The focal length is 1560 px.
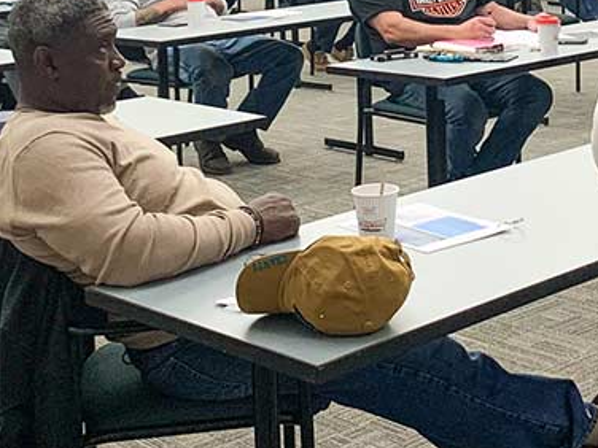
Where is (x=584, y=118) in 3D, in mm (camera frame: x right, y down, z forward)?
(1418, -524, 7640)

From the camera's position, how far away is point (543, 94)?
5639mm

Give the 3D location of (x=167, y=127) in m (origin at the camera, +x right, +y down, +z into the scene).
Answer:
(-0.33, -0.25, 4.02)

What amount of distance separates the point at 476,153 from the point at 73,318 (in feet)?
11.0

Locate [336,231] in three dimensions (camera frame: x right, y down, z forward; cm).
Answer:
(7, 1, 280)

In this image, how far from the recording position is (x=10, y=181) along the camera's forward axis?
99.1 inches

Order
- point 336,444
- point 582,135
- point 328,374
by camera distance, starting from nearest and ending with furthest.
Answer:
point 328,374, point 336,444, point 582,135

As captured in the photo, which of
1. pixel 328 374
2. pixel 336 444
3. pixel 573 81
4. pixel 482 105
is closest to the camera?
pixel 328 374

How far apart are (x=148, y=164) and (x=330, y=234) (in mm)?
347

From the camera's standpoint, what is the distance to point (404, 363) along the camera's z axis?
2.61 m

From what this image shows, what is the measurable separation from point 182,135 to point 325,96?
4.97 metres

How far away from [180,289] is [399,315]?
1.26ft

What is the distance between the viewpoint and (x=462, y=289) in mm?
2402

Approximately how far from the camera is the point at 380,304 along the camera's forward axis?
2196 millimetres

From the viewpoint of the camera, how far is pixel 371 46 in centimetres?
606

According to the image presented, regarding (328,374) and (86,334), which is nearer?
(328,374)

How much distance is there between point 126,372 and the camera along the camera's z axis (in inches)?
108

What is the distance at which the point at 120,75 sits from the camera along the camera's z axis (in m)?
2.79

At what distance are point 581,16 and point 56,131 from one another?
21.1ft

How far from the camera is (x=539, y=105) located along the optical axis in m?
5.61

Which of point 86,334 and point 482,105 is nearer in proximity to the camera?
point 86,334

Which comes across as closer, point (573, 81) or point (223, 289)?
point (223, 289)

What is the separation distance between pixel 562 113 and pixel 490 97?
2.20 m
